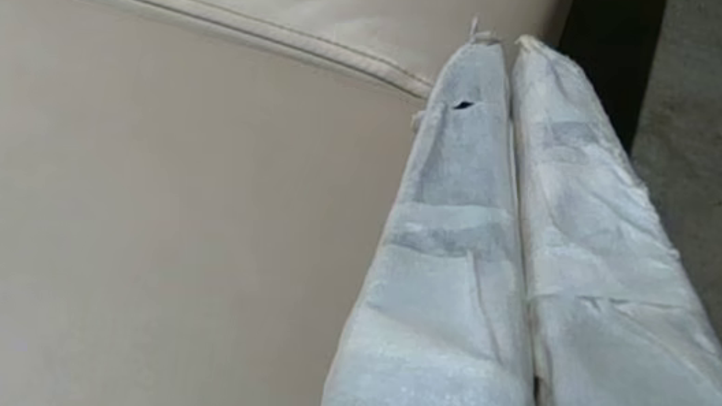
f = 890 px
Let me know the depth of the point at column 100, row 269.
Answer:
approximately 0.330 meters
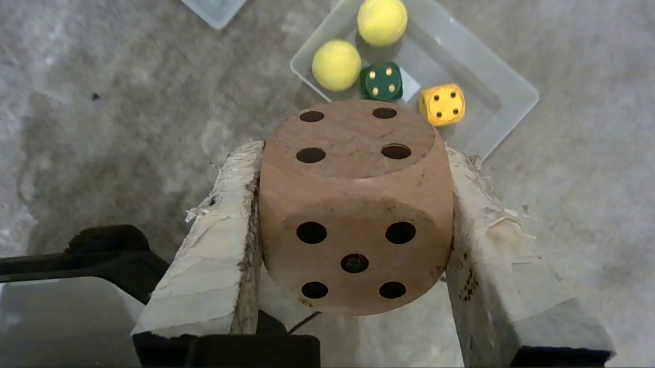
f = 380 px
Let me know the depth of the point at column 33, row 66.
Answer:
approximately 0.552 meters
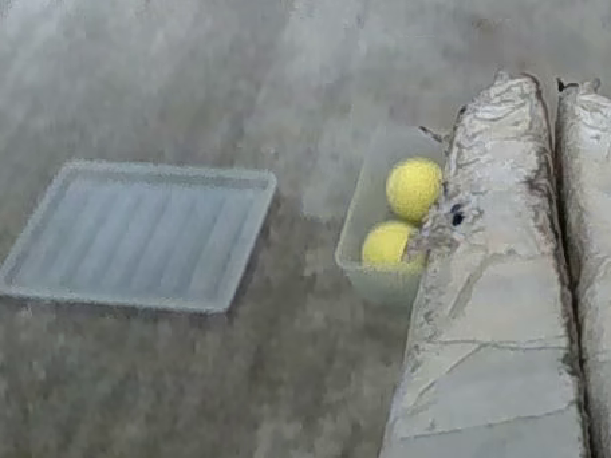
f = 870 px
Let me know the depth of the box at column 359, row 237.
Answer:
approximately 0.856 meters
